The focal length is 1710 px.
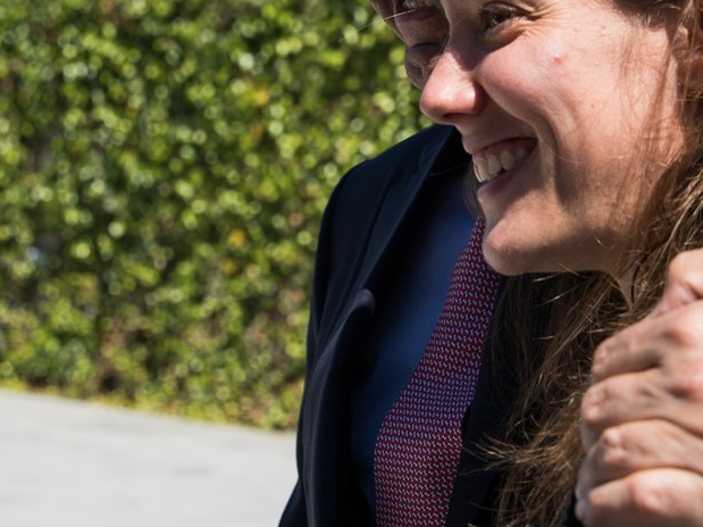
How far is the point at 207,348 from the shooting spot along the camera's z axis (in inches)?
469

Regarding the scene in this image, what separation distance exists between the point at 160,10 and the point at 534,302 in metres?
10.9

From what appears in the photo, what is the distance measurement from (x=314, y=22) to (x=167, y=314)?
2.39 metres

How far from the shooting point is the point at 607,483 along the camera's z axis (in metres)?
1.06

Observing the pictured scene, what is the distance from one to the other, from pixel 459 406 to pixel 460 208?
326 mm

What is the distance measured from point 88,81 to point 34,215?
3.75 ft

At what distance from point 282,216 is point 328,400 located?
375 inches

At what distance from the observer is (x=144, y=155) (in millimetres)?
12286

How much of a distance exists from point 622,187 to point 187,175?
422 inches

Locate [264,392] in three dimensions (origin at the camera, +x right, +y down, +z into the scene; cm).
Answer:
(-60, 87, 1161)

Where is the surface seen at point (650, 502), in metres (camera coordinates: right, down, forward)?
(0.18, 0.14, 1.02)

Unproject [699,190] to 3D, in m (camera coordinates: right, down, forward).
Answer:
(0.27, -0.06, 1.31)

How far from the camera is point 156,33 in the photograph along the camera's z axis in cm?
1227

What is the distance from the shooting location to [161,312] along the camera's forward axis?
12.2 m

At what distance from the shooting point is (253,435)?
36.9 feet

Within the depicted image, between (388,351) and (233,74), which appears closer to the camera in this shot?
(388,351)

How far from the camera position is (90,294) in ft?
41.7

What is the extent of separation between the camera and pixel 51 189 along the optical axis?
510 inches

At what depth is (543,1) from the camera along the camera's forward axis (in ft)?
4.48
